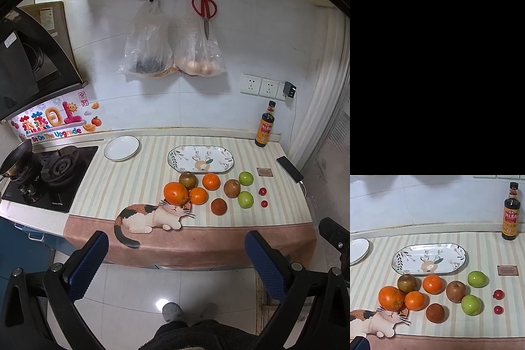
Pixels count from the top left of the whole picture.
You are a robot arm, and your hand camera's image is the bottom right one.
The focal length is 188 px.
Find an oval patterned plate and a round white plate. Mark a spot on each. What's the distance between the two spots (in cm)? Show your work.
Oval patterned plate: at (403, 260), depth ≈ 71.2 cm
Round white plate: at (353, 251), depth ≈ 79.2 cm
Offset across the image ≈ 28.1 cm
Depth offset = 79.2 - 71.2 = 8.0 cm
Distance = √(offset across the image² + depth offset²) = √(28.1² + 8.0²) = 29.2 cm
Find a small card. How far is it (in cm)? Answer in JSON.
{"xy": [507, 271], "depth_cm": 64.1}
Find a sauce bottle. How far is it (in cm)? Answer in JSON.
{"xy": [511, 217], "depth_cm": 65.2}
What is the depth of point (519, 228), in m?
0.76
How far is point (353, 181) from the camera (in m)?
0.61
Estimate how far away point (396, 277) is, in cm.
67.2
